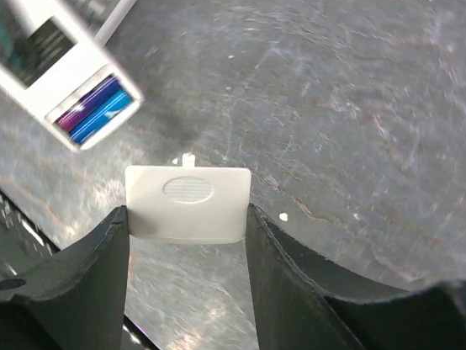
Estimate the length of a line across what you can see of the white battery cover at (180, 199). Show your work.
True size ≈ 4.8 cm
Edges: (126, 199), (248, 199)
Size in the image = 248 − 126 = 122 px
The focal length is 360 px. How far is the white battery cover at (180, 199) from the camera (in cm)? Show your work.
Distance = focal length × true size / size in the image = 360 × 4.8 / 122 = 14.2 cm
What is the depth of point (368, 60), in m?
0.282
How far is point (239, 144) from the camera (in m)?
0.294
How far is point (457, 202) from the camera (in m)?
0.271
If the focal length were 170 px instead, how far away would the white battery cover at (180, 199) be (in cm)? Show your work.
Distance = focal length × true size / size in the image = 170 × 4.8 / 122 = 6.7 cm
